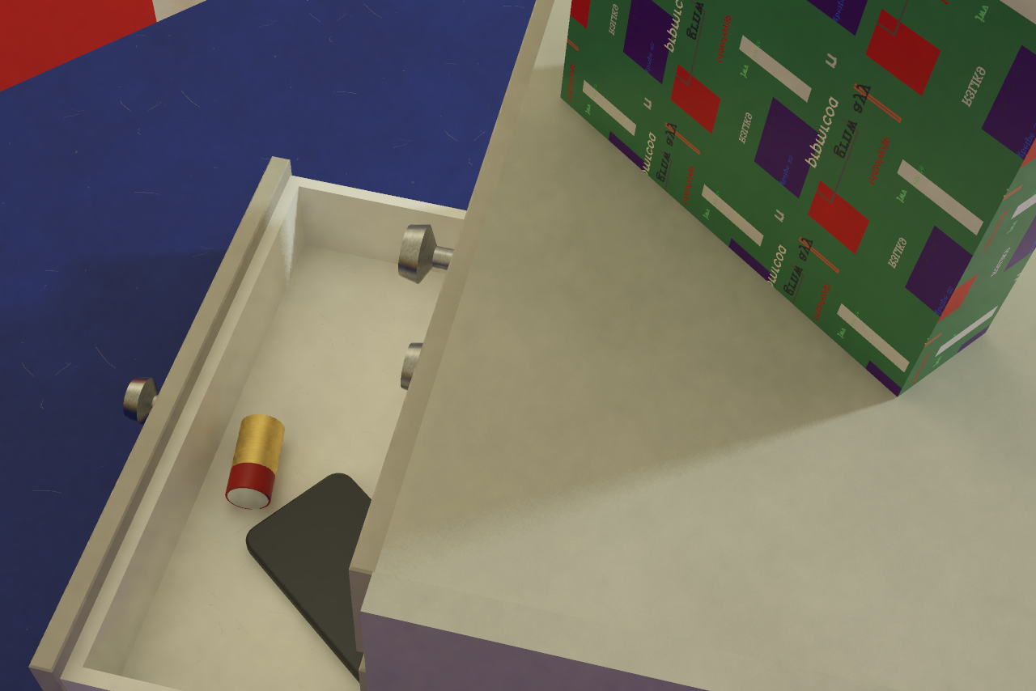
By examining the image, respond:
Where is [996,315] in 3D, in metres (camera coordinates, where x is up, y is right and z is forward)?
(0.012, 0.193, 0.507)

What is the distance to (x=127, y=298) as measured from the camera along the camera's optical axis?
2.765 ft

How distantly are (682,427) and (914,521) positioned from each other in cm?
8.8

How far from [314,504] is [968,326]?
0.396 metres

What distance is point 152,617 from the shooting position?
68.9 centimetres

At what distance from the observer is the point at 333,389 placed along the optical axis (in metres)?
0.787

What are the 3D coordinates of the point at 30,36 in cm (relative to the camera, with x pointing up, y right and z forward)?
(46.1, -72.8, 187.9)

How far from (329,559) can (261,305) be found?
0.173 meters

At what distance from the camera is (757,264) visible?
0.509 metres

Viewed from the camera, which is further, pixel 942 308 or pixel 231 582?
pixel 231 582

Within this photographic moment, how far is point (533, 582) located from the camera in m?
0.423

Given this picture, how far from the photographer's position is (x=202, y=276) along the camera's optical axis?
85.8 centimetres

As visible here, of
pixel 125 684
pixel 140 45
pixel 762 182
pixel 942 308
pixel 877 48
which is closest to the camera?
pixel 877 48

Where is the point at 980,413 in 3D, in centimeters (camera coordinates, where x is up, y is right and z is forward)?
(-2.6, 17.5, 47.7)

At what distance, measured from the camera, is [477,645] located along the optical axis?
41.4 centimetres

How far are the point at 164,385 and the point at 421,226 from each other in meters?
0.212

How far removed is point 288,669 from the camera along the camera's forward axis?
0.676m

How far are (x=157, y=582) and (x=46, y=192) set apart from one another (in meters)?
0.339

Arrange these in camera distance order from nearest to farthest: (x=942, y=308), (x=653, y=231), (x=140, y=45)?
(x=942, y=308), (x=653, y=231), (x=140, y=45)

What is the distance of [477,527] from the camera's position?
0.434 m

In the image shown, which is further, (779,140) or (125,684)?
(125,684)

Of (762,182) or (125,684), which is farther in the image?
(125,684)

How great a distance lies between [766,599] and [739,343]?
0.109 metres
